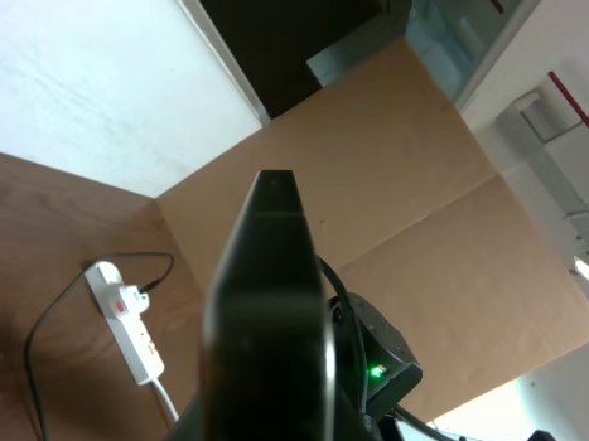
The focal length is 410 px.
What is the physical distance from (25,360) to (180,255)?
0.618 m

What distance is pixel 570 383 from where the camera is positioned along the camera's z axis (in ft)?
11.096

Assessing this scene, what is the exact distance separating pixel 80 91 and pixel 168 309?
0.458 metres

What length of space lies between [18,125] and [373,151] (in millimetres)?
749

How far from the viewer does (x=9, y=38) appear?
457 mm

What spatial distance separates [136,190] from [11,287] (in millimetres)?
542

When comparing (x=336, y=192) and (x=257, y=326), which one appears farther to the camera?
(x=336, y=192)

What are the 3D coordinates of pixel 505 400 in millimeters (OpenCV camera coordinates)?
(1748, 1494, 3443)

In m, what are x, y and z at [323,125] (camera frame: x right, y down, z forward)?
(0.074, -0.244, 1.054)

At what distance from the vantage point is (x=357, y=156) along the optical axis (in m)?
1.032

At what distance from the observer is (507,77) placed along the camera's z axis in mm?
2310

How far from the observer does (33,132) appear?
2.026ft

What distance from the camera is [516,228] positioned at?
959mm

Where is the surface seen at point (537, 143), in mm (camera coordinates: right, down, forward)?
(1994, -636, 3407)

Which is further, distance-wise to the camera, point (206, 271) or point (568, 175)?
point (568, 175)

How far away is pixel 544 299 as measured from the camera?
93.2 cm

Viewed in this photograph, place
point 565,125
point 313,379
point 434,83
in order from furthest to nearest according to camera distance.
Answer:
1. point 565,125
2. point 434,83
3. point 313,379

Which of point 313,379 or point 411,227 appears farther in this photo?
point 411,227

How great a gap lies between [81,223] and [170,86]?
29.2 cm

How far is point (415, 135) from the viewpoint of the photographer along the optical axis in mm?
1019

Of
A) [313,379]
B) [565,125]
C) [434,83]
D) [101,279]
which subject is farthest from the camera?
[565,125]

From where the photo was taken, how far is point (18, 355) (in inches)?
17.90

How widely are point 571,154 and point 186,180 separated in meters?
3.271
